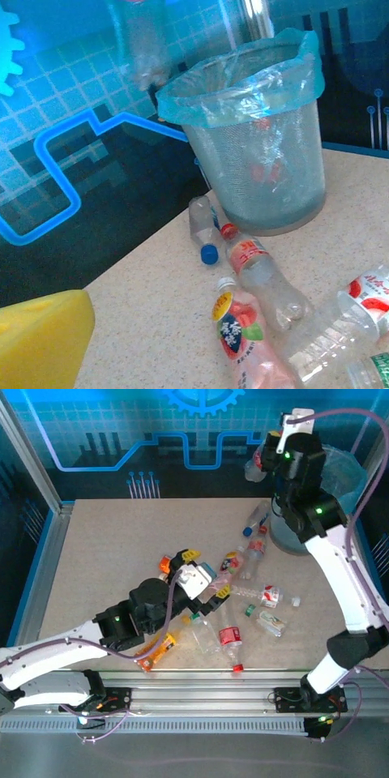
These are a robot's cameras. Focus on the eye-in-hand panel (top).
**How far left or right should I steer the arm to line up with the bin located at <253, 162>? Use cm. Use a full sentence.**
Lining my fingers up with the bin located at <253, 162> takes a sideways move of 1.7 cm right.

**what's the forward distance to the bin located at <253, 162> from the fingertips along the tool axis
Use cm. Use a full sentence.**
The forward distance from the fingertips along the gripper's axis to the bin located at <253, 162> is 39.9 cm.

